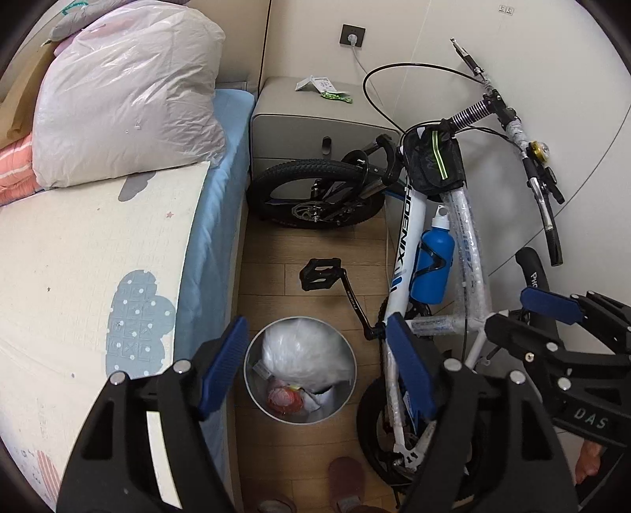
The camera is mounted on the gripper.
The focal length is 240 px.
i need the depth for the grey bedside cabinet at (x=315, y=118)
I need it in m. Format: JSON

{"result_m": 0.574}

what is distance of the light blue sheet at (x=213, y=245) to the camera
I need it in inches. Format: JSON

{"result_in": 13.8}

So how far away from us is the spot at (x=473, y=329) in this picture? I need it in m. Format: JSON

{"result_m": 0.340}

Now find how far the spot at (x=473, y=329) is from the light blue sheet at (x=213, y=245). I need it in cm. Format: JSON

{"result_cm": 45.5}

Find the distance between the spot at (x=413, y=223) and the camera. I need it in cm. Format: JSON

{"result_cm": 46.4}

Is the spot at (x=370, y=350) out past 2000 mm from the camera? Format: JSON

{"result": false}

